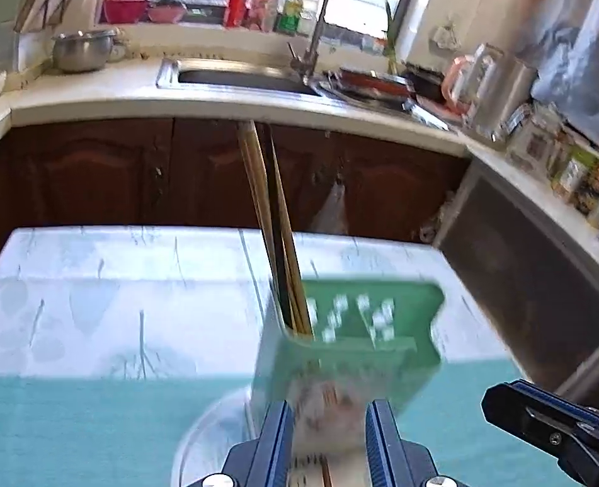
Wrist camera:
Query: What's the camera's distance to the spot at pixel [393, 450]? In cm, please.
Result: 8.3 cm
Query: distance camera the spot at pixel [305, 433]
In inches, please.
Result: 10.3 in
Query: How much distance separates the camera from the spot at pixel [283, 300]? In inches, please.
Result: 9.1 in
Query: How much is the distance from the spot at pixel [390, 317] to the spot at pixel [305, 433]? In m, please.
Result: 0.112 m
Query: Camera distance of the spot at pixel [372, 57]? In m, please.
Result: 1.340 m
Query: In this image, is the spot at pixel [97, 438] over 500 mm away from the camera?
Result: nope
